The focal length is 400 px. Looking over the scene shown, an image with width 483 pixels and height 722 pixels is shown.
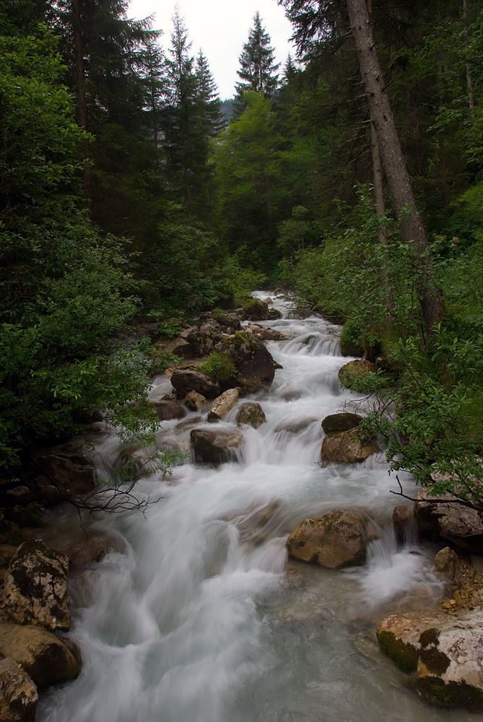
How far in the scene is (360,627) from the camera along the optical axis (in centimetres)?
418

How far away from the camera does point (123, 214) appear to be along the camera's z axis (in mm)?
14867

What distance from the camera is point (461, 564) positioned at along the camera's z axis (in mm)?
4551

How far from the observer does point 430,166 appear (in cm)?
1777

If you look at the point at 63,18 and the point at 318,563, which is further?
the point at 63,18

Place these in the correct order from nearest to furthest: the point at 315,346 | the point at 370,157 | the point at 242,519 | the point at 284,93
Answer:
the point at 242,519, the point at 370,157, the point at 315,346, the point at 284,93

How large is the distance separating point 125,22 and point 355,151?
30.5ft

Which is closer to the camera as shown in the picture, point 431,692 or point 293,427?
point 431,692

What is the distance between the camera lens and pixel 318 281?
57.2ft

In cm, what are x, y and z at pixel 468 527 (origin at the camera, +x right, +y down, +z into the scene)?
(260, 190, 457)

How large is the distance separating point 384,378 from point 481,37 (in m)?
4.98

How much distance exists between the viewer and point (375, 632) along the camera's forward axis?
13.3ft

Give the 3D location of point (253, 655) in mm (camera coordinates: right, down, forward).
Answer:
(121, 3072, 4168)

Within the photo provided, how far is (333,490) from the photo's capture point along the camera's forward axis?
6.68 meters

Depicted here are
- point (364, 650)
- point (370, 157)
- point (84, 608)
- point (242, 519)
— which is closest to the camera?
point (364, 650)

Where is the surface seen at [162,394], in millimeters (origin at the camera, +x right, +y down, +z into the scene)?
(-2206, 941, 11188)

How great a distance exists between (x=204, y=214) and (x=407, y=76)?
567 inches

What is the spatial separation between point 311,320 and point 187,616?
14.9 m

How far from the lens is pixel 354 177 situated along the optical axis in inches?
465

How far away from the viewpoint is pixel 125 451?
821 cm

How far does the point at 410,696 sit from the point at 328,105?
11.6m

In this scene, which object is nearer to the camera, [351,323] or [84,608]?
[84,608]

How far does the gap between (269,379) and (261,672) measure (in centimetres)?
778
